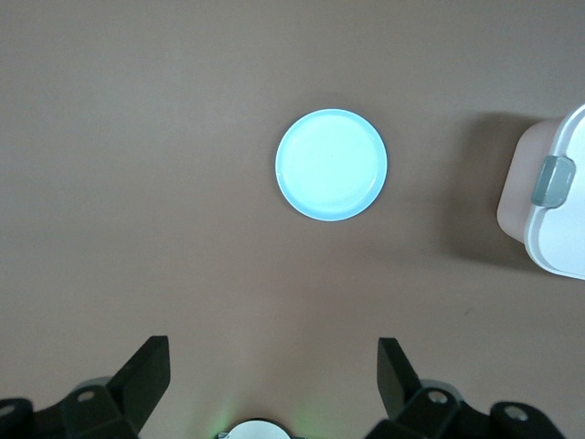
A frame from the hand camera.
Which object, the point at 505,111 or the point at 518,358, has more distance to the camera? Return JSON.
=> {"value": "point at 518,358"}
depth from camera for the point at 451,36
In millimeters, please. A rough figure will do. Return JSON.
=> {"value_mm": 556}
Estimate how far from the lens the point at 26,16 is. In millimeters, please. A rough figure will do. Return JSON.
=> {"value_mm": 575}
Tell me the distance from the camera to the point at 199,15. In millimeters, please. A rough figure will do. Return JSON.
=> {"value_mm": 565}
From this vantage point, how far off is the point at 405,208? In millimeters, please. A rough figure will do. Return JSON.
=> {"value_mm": 619}
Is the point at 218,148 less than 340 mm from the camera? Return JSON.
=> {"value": false}
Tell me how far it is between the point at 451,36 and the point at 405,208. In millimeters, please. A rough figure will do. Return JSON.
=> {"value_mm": 282}
